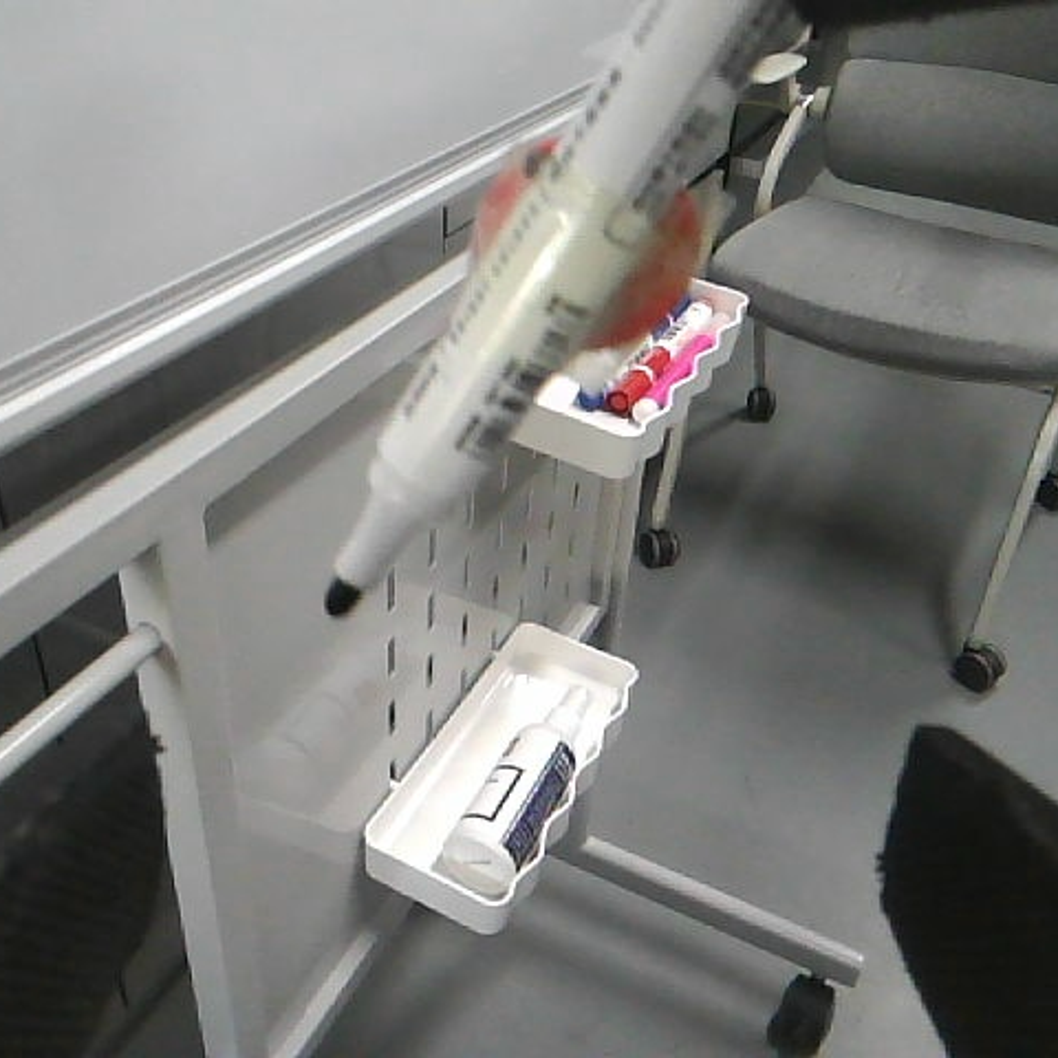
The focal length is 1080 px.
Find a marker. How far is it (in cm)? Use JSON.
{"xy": [580, 232], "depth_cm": 12.7}
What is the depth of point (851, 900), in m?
1.154
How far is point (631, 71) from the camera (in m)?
0.121
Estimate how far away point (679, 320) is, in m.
0.655
